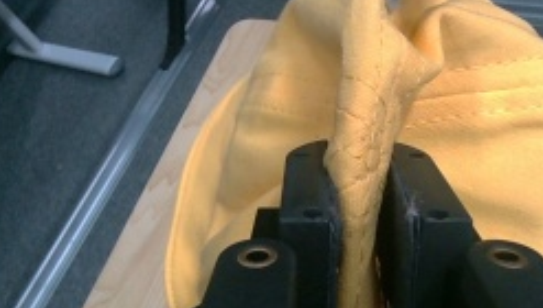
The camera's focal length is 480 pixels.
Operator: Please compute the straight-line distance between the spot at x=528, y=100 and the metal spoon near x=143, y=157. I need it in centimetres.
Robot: no metal spoon in this image
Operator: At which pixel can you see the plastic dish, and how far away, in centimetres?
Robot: no plastic dish in view
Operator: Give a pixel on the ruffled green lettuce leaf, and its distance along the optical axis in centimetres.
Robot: no ruffled green lettuce leaf in view
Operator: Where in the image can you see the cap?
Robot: x=504, y=124
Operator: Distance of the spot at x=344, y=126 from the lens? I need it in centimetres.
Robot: 8.9
